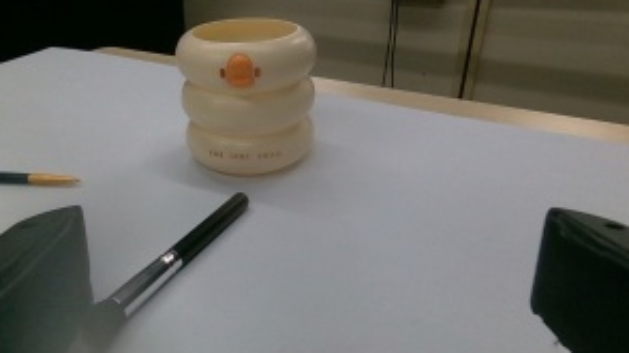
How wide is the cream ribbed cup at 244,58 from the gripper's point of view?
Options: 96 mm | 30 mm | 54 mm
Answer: 96 mm
